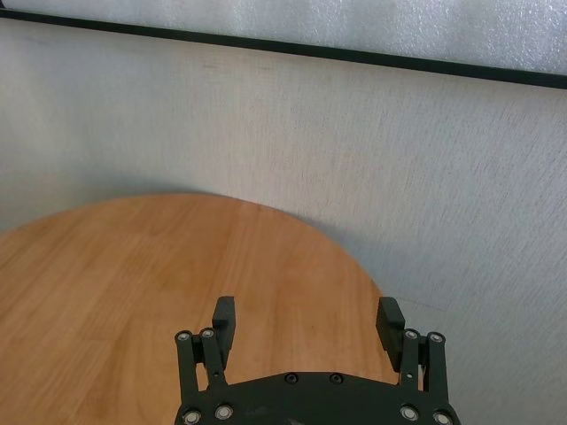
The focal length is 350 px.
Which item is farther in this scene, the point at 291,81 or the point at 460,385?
the point at 460,385

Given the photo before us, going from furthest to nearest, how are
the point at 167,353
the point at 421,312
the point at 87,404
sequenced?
the point at 421,312, the point at 167,353, the point at 87,404

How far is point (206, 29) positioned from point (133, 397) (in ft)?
1.322

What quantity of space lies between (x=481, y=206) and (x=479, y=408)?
1.474ft

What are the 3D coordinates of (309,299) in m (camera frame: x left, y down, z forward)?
(-0.031, 0.100, 0.411)

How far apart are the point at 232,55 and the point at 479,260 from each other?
427 mm

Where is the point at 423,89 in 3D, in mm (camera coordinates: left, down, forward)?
(-153, -137, 382)

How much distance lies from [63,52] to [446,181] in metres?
0.590

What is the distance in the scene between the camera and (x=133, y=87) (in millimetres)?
524

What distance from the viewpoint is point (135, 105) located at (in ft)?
1.781

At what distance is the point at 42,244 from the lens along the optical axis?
47.3cm

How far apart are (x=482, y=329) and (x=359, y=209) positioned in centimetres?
27.9

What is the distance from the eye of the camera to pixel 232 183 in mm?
560

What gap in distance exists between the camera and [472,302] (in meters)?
0.518

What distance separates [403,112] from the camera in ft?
1.325

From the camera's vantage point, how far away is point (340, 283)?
1.419 feet

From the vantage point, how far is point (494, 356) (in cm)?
56.3

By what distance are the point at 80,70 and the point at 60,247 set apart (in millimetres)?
282

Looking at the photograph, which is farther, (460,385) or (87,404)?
(460,385)

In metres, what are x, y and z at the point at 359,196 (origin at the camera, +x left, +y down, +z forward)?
(-0.106, -0.026, 0.489)

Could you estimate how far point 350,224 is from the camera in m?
0.521

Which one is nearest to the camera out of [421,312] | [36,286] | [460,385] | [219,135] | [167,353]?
[167,353]

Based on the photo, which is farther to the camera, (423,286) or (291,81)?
(423,286)
